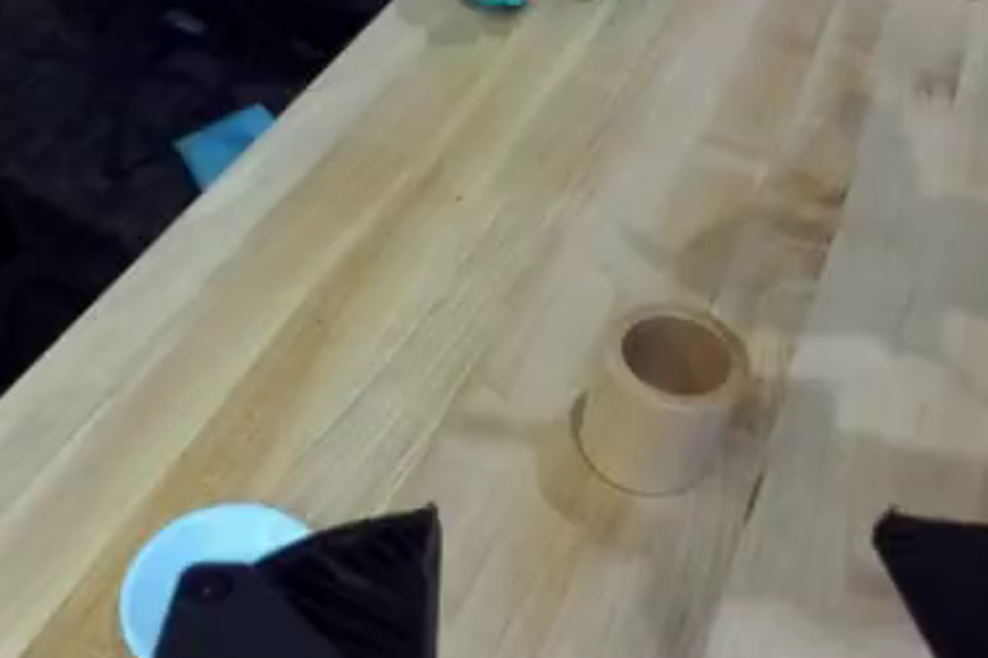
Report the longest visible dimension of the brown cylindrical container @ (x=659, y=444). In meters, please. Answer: 0.078 m
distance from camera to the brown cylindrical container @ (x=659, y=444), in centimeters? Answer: 38.2 cm
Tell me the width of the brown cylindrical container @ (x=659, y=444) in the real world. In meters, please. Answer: 0.056 m
